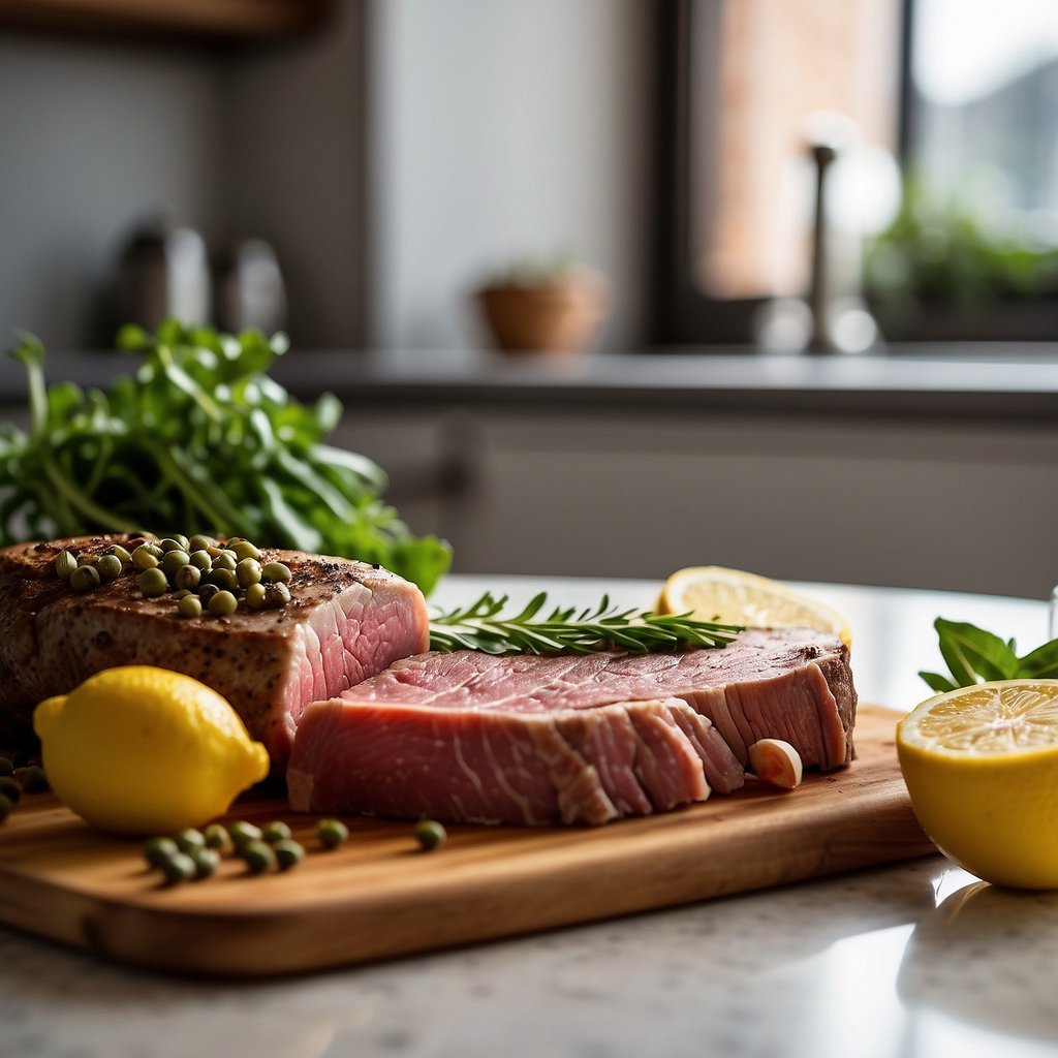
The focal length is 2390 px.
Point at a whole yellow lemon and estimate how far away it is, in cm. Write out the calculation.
Location: (145, 750)
Edges: (37, 734), (268, 767)
Span in pixels = sqrt((268 - 37)^2 + (767 - 734)^2) = 233 px
Actual span: about 7.5 cm
Distance = focal length * actual span / span in pixels = 2390 * 7.5 / 233 = 76.9 cm
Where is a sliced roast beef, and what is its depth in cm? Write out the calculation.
Location: (570, 732)
Edges: (291, 760), (853, 697)
Span in pixels = sqrt((853 - 291)^2 + (760 - 697)^2) = 566 px
Actual span: about 19.3 cm
Distance = focal length * actual span / span in pixels = 2390 * 19.3 / 566 = 81.5 cm
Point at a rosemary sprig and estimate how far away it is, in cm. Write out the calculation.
Location: (569, 629)
Edges: (430, 627), (741, 629)
Span in pixels = sqrt((741 - 430)^2 + (629 - 627)^2) = 311 px
Actual span: about 12.1 cm
Distance = focal length * actual span / span in pixels = 2390 * 12.1 / 311 = 93.0 cm
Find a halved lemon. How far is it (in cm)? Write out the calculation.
Location: (746, 602)
Edges: (665, 585), (847, 625)
Span in pixels = sqrt((847 - 665)^2 + (625 - 585)^2) = 186 px
Actual span: about 8.2 cm
Distance = focal length * actual span / span in pixels = 2390 * 8.2 / 186 = 105.4 cm
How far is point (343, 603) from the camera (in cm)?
88.1
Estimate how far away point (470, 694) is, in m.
0.843
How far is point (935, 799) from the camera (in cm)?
76.9
